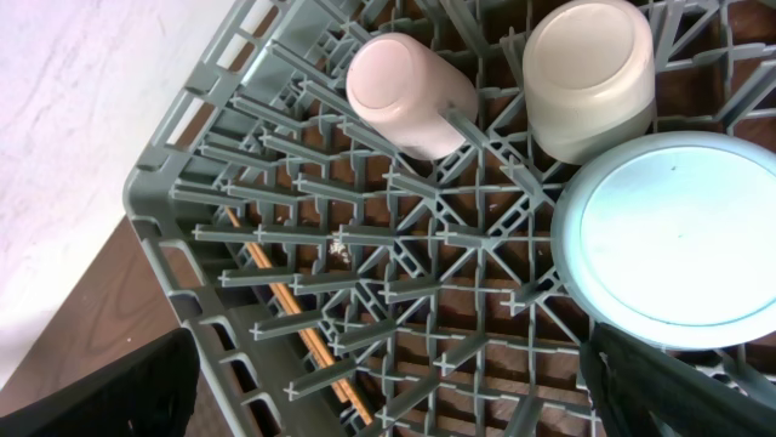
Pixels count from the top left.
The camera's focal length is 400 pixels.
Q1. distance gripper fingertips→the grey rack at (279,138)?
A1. Distance is 0.291 m.

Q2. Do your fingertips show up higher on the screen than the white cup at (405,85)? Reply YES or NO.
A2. NO.

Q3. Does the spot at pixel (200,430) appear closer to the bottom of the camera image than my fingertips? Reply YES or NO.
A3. YES.

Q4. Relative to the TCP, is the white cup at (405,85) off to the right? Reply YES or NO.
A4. YES

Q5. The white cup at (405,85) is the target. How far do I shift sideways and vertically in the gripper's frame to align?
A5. The gripper should go 0.011 m to the right and 0.045 m up.

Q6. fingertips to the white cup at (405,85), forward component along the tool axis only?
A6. 0.175 m more.

